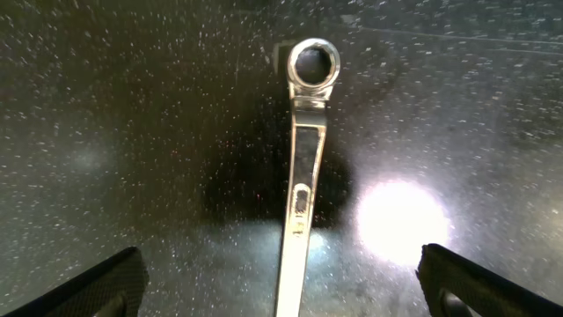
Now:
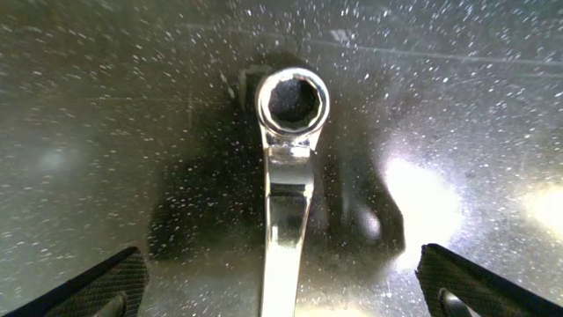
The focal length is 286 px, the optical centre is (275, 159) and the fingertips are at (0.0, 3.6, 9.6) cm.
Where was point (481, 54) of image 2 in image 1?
[456, 33]
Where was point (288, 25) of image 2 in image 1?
[311, 11]
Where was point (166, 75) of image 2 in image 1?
[221, 46]
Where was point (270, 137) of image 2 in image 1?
[296, 90]
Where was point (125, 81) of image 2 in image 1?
[191, 51]
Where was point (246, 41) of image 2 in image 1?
[280, 23]
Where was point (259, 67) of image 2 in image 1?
[289, 41]
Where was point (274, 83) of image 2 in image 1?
[300, 49]
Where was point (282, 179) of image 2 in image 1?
[304, 121]
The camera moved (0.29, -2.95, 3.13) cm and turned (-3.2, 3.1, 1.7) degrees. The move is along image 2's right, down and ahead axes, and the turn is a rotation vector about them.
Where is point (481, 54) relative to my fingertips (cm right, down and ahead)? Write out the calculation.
Match in image 1: (456, 33)
Lens distortion: small
Corrected for the turn = (456, 33) rotated by (3.2, -3.1, -1.7) degrees = (435, 13)
Parallax in x = 435 - 481 = -46 px
Pixels from centre = 435 - 275 = 160 px
Depth = (focal length × move right - pixels from centre × move ahead) / parallax = (286 × 0.29 - 160 × 3.13) / (-46) = (82.94 - 500.8) / (-46) = -417.86 / (-46) = 9.1 cm
Right of the camera = (x - centre x) × depth / focal length = (481 - 275) × 9.1 / 286 = 6.6 cm
Down from the camera = (y - centre y) × depth / focal length = (54 - 159) × 9.1 / 286 = -3.3 cm
Offset = (right, down, depth) - fingertips = (6.6, -3.3, 9.1) - (0.0, 3.6, 9.6) = (6.6, -6.9, -0.5) cm
Between the fingers? no
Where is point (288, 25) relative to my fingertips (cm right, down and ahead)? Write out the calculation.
Match in image 1: (311, 11)
Lens distortion: small
Corrected for the turn = (311, 11) rotated by (3.2, -3.1, -1.7) degrees = (291, -10)
Parallax in y = -10 - 25 = -35 px
Pixels from centre = -10 - 159 = -169 px
Depth = (focal length × move down - pixels from centre × move ahead) / parallax = (286 × (-2.95) - (-169) × 3.13) / (-35) = (-843.7 - (-528.97)) / (-35) = -314.73 / (-35) = 9.0 cm
Right of the camera = (x - centre x) × depth / focal length = (288 - 275) × 9.0 / 286 = 0.4 cm
Down from the camera = (y - centre y) × depth / focal length = (25 - 159) × 9.0 / 286 = -4.2 cm
Offset = (right, down, depth) - fingertips = (0.4, -4.2, 9.0) - (0.0, 3.6, 9.6) = (0.4, -7.8, -0.6) cm
Between the fingers? no
